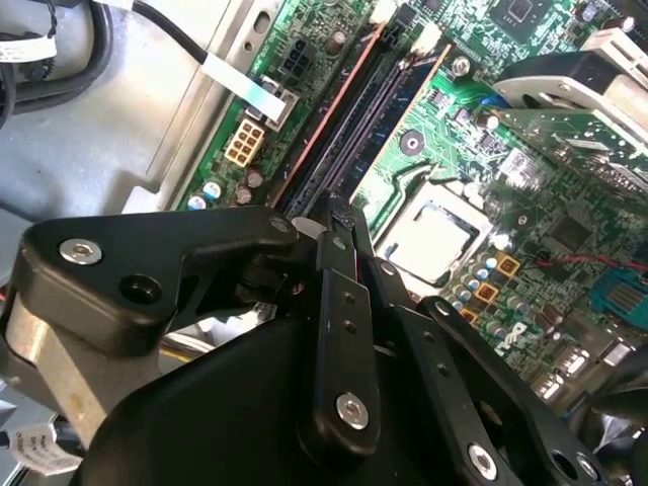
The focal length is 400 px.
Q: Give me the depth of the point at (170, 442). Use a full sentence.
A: From the viewpoint of this photo, the point at (170, 442) is 5.3 centimeters away.
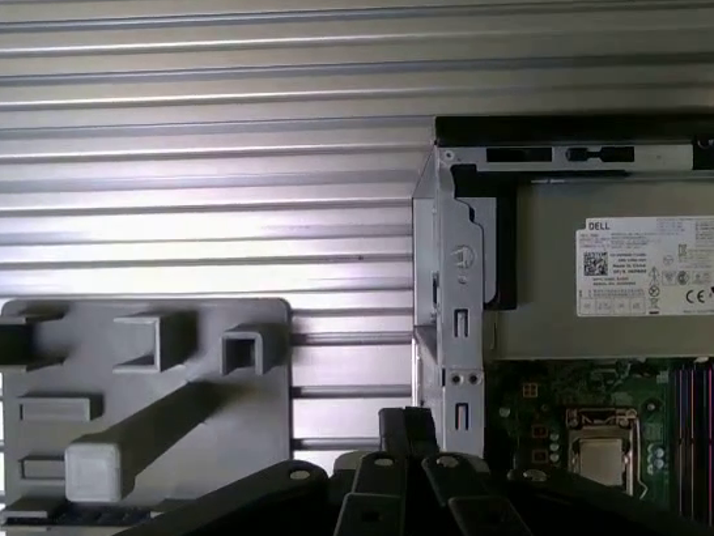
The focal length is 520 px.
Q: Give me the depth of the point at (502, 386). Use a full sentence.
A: From the viewpoint of this photo, the point at (502, 386) is 36.1 centimeters away.
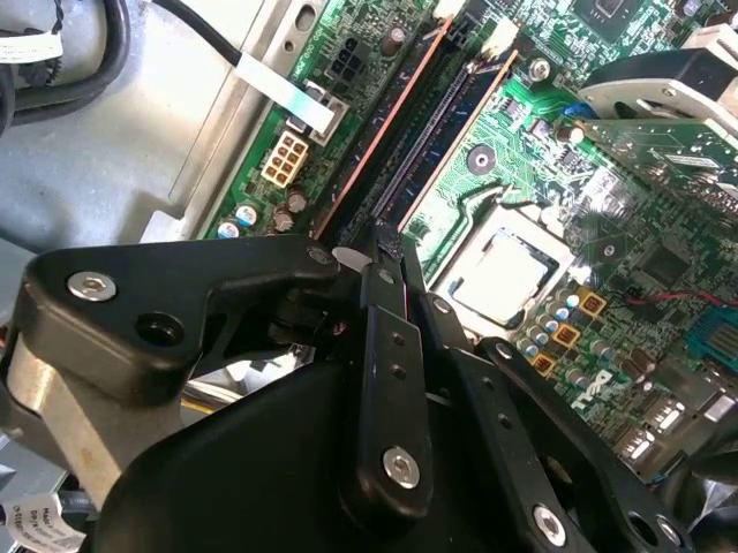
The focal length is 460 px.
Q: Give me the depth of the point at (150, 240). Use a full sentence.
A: From the viewpoint of this photo, the point at (150, 240) is 18.7 centimeters away.
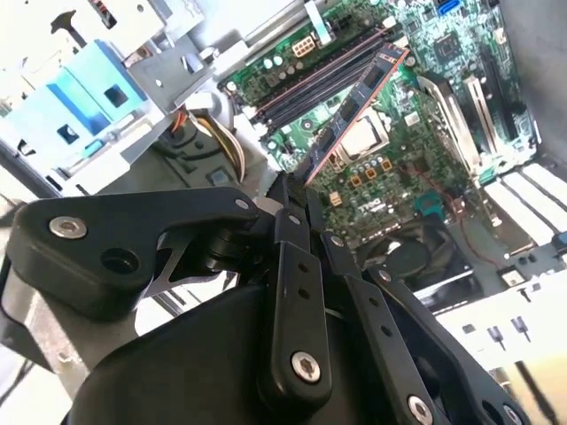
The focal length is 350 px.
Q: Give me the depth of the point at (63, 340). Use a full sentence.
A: From the viewpoint of this photo, the point at (63, 340) is 6.1 centimeters away.
